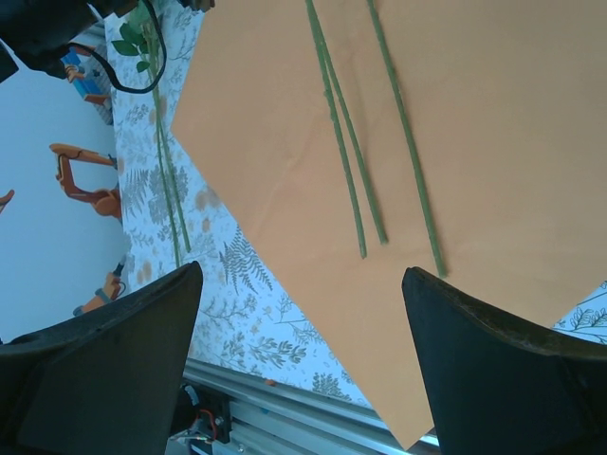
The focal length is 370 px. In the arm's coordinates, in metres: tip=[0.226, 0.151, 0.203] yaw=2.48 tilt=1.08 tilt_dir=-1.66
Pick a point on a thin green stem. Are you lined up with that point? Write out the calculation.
Thin green stem: at (420, 180)
Where the gripper would land if it went straight down: (482, 245)
Offset right in the image ≈ -0.049 m
Offset up in the image ≈ 0.052 m
Image right, in the arm's axes = (cos(yaw), sin(yaw)) = (cos(2.48), sin(2.48)) = (-0.789, 0.614)
Image up, in the arm's axes = (-sin(yaw), cos(yaw)) = (-0.614, -0.789)
Move = offset right × image right + offset up × image up = -0.049 × (-0.789, 0.614) + 0.052 × (-0.614, -0.789) = (0.007, -0.071) m
New position = tip + move = (0.226, 0.151) + (0.007, -0.071) = (0.233, 0.080) m
Distance to move = √(0.007² + (-0.071)²) = 0.071 m
Lined up (within 0.02 m)? 0.071 ≥ 0.02, so no
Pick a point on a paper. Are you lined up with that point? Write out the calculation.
Paper: at (503, 78)
Where the gripper would land if it went straight down: (482, 245)
Offset right in the image ≈ 0.014 m
Offset up in the image ≈ 0.121 m
Image right, in the arm's axes = (cos(yaw), sin(yaw)) = (cos(2.48), sin(2.48)) = (-0.789, 0.614)
Image up, in the arm's axes = (-sin(yaw), cos(yaw)) = (-0.614, -0.789)
Move = offset right × image right + offset up × image up = 0.014 × (-0.789, 0.614) + 0.121 × (-0.614, -0.789) = (-0.085, -0.087) m
New position = tip + move = (0.226, 0.151) + (-0.085, -0.087) = (0.141, 0.064) m
Distance to move = √((-0.085)² + (-0.087)²) = 0.122 m
Lined up (within 0.02 m)? 0.122 ≥ 0.02, so no
